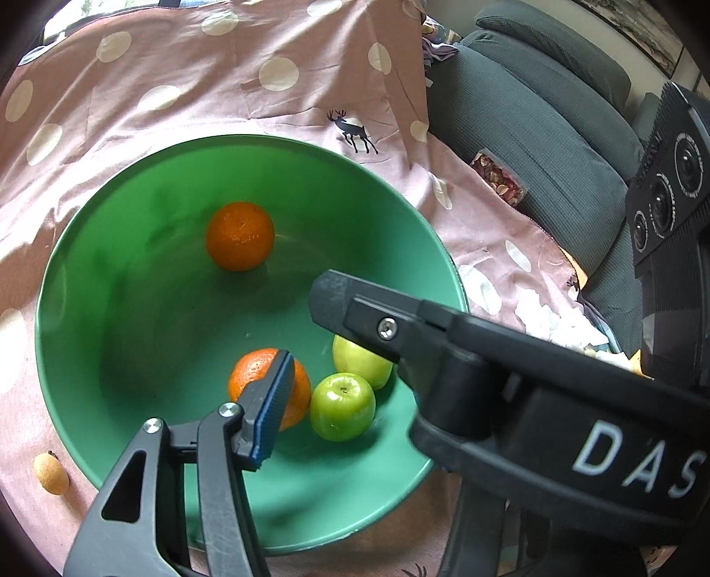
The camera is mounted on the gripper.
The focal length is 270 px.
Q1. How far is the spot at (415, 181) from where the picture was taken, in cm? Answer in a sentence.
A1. The spot at (415, 181) lies at roughly 38.6 cm from the camera.

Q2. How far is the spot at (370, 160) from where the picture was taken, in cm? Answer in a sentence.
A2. The spot at (370, 160) lies at roughly 37.6 cm from the camera.

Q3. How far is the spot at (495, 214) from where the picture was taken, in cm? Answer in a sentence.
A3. The spot at (495, 214) lies at roughly 46.1 cm from the camera.

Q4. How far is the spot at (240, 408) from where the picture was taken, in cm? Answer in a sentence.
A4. The spot at (240, 408) lies at roughly 7.6 cm from the camera.

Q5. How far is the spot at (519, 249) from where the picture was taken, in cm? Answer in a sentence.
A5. The spot at (519, 249) lies at roughly 44.3 cm from the camera.

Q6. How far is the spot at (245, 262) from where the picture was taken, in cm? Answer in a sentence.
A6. The spot at (245, 262) lies at roughly 16.6 cm from the camera.

